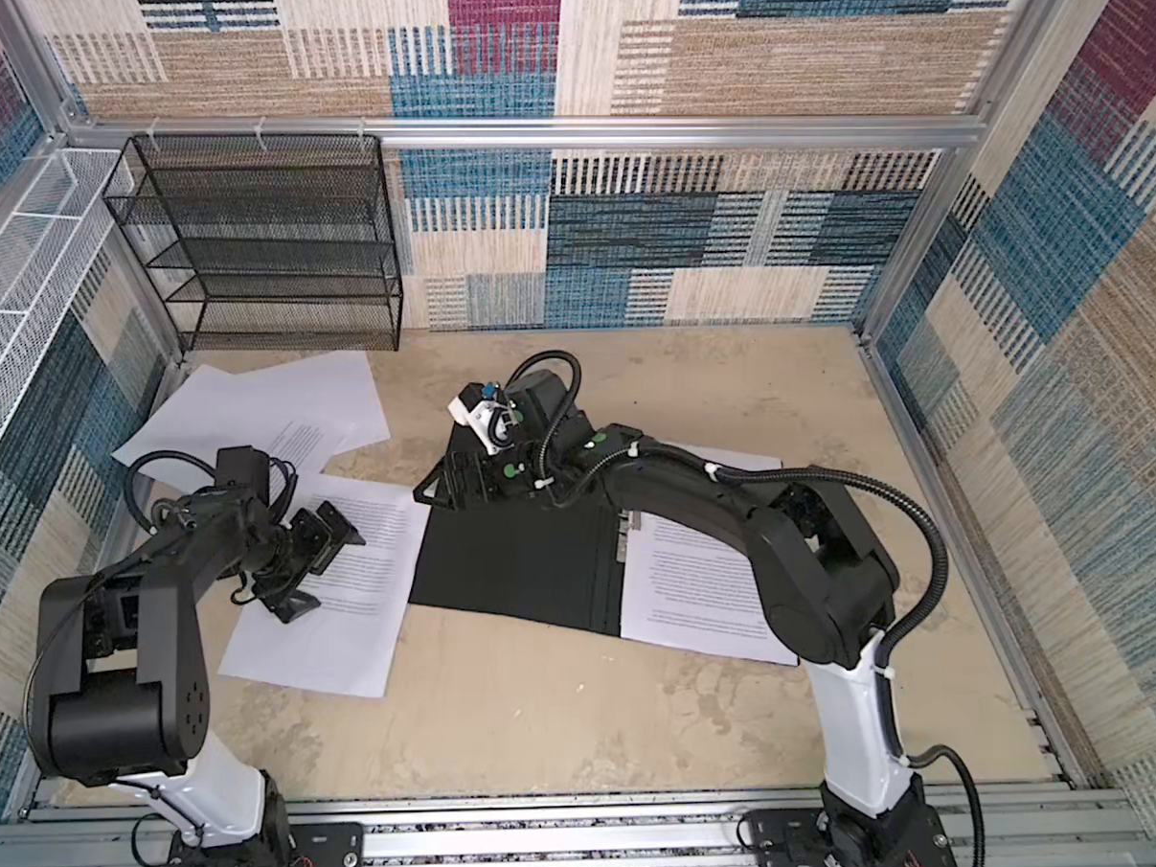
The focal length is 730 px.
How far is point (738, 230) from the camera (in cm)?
113.1
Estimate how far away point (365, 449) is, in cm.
108.6
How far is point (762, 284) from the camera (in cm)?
121.4
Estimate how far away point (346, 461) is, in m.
1.074
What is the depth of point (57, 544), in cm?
93.8
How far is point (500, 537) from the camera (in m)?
0.987
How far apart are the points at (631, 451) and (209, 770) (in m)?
0.440
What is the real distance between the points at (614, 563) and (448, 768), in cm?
32.4
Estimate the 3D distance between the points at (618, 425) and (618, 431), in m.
0.008
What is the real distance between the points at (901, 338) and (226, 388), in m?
1.107
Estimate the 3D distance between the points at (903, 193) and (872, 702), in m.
0.797
